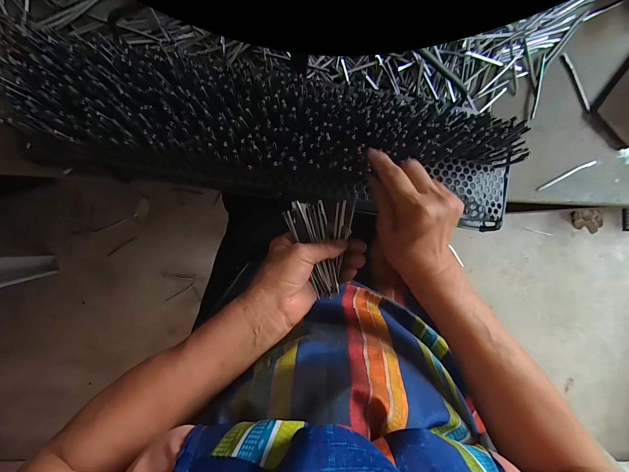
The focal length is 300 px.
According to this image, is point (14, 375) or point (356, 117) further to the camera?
point (14, 375)

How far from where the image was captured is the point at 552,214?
3.427 ft

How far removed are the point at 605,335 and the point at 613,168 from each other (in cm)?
89.0

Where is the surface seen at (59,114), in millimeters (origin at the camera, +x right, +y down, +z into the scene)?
(-266, -127, 304)

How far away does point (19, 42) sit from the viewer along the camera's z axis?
302 millimetres

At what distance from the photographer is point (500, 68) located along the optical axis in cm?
47.2

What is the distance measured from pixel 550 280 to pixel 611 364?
0.373 m

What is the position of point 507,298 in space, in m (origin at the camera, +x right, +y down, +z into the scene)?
(0.655, 0.214, 1.016)

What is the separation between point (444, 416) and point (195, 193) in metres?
0.885

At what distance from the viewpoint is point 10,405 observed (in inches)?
32.27

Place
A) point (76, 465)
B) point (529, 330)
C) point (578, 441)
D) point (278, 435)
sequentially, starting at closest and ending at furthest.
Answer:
1. point (278, 435)
2. point (76, 465)
3. point (578, 441)
4. point (529, 330)

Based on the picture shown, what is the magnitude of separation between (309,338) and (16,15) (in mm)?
594

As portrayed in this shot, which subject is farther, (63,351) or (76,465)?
(63,351)

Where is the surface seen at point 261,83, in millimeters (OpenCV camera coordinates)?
(-59, -167, 324)

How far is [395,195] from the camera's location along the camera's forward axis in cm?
27.2

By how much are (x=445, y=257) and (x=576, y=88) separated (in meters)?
0.435

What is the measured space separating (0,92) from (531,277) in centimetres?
130.6

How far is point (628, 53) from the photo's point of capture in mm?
491

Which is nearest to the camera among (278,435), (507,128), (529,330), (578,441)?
(278,435)

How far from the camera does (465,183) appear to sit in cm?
38.4

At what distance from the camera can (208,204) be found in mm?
948

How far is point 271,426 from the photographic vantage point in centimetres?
19.4

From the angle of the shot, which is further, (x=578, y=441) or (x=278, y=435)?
(x=578, y=441)
